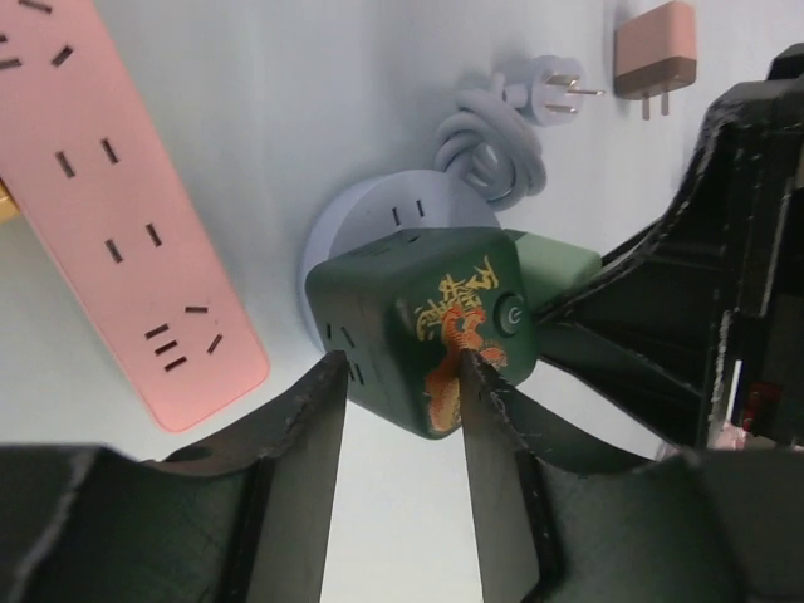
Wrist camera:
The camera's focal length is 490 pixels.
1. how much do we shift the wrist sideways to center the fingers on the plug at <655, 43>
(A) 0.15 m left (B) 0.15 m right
B
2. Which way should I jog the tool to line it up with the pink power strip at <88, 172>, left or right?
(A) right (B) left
B
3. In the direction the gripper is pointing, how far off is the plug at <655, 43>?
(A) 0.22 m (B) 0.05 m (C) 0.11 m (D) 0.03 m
A
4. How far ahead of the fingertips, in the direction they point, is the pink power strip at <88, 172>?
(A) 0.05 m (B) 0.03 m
A
